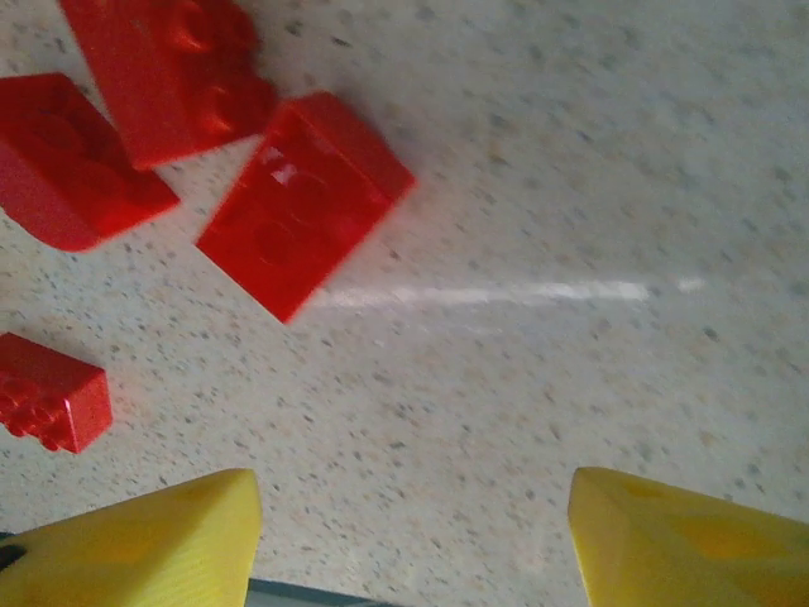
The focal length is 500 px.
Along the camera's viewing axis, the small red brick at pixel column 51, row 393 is 18.5 centimetres out.
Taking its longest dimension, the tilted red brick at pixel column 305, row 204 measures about 5.1 centimetres.
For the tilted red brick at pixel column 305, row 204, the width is 3.0 centimetres.
